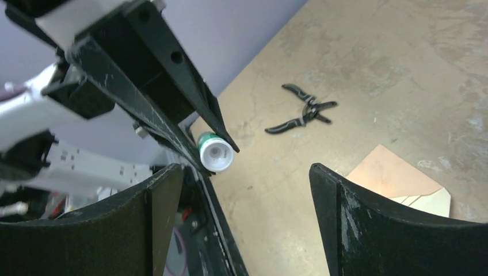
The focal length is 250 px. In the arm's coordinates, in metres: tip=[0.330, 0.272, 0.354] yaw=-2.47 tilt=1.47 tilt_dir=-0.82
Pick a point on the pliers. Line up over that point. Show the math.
Pliers: pixel (314, 106)
Where the gripper would land: (381, 265)
Offset right in the image ≈ -0.037 m
Offset up in the image ≈ 0.315 m
Image right, in the arm's axes = (cos(yaw), sin(yaw)) = (cos(-2.47), sin(-2.47)) = (-0.783, -0.622)
Image up, in the arm's axes = (-sin(yaw), cos(yaw)) = (0.622, -0.783)
Move = offset right * image right + offset up * image up = -0.037 * (-0.783, -0.622) + 0.315 * (0.622, -0.783) = (0.225, -0.224) m
Goal = tip + move = (0.330, 0.272) + (0.225, -0.224) = (0.555, 0.048) m
Length of the move = sqrt(0.225^2 + (-0.224)^2) = 0.317 m
Lined up before moving (within 0.02 m)? 0.317 >= 0.02, so no
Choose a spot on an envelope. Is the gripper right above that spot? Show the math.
Envelope: pixel (383, 173)
Where the gripper would land: (381, 265)
Offset right in the image ≈ 0.046 m
Offset up in the image ≈ 0.131 m
Image right, in the arm's axes = (cos(yaw), sin(yaw)) = (cos(-2.47), sin(-2.47)) = (-0.783, -0.622)
Image up, in the arm's axes = (-sin(yaw), cos(yaw)) = (0.622, -0.783)
Move = offset right * image right + offset up * image up = 0.046 * (-0.783, -0.622) + 0.131 * (0.622, -0.783) = (0.045, -0.131) m
Goal = tip + move = (0.330, 0.272) + (0.045, -0.131) = (0.375, 0.141) m
Length of the move = sqrt(0.045^2 + (-0.131)^2) = 0.139 m
Lined up (within 0.02 m)? 0.139 >= 0.02, so no
